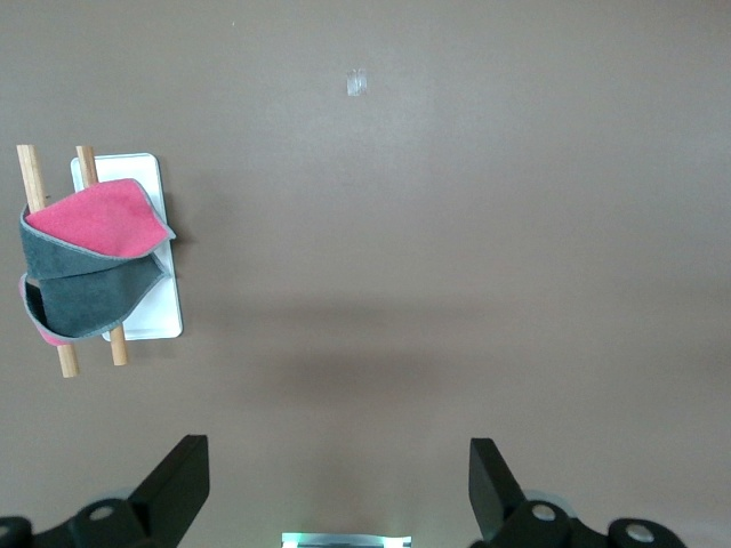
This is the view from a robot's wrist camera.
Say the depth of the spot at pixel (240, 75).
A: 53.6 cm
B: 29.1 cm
A
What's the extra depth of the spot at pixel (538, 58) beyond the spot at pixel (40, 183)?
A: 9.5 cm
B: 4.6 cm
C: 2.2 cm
A
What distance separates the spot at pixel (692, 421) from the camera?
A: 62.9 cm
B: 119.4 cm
A
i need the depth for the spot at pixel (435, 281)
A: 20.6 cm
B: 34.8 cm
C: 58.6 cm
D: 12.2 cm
C
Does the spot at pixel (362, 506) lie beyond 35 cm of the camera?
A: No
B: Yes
B
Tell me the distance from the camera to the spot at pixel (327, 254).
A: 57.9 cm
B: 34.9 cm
A
